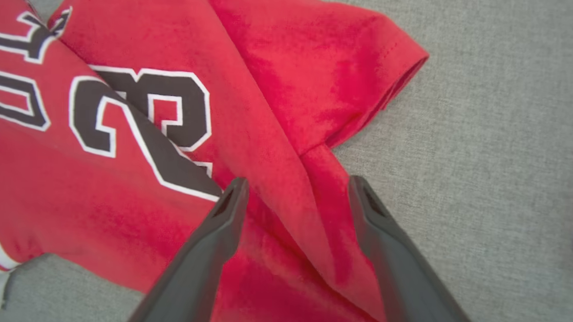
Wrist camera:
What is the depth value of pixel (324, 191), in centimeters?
~12.5cm
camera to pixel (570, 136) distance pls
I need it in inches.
~5.2in
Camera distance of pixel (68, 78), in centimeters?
~11.4cm
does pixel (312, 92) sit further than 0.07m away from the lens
yes
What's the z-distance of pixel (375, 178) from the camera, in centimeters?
~13.8cm
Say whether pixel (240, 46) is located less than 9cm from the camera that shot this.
no
